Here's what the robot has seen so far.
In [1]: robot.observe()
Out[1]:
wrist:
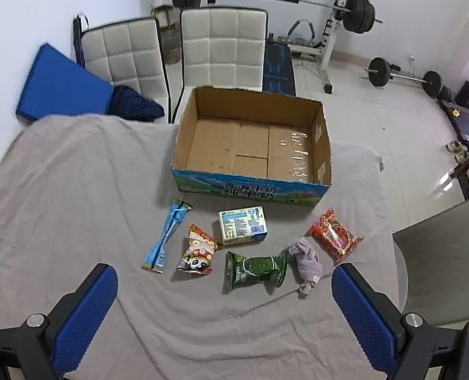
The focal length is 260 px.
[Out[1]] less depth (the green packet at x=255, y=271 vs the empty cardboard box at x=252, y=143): The green packet
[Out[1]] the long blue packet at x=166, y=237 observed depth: 46.4 centimeters
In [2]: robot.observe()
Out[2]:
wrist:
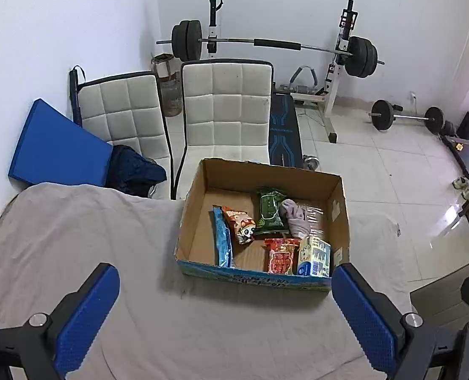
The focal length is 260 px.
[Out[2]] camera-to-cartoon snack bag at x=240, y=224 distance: 54.5 centimeters
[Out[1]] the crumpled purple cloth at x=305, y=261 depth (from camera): 46.3 centimeters
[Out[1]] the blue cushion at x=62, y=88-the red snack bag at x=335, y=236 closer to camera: The red snack bag
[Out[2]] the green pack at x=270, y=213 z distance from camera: 57.3 centimeters
